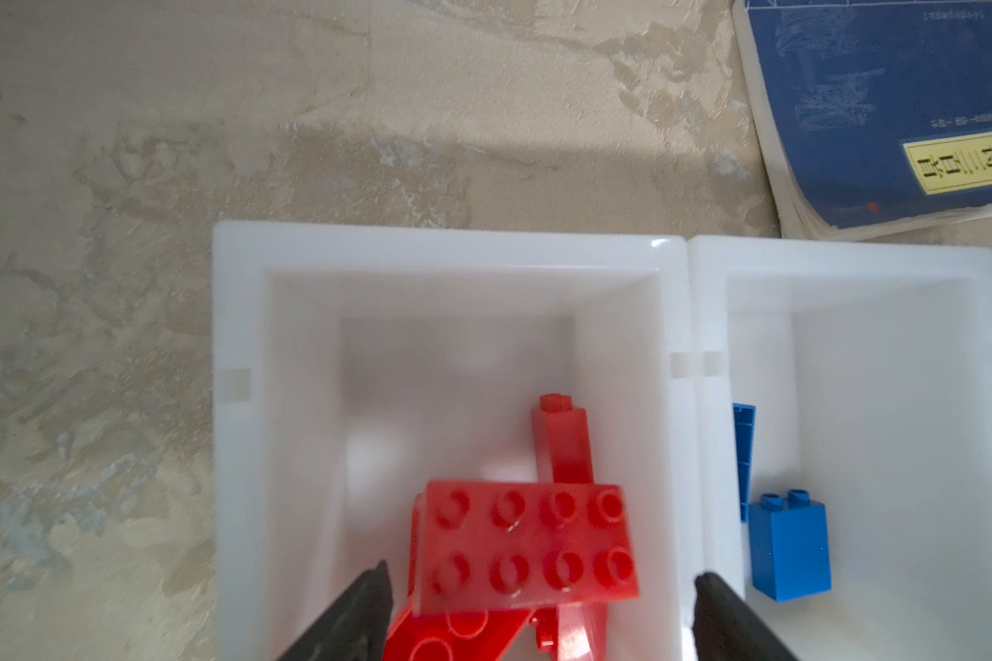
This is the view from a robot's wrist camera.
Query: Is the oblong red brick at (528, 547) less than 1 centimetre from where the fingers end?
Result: no
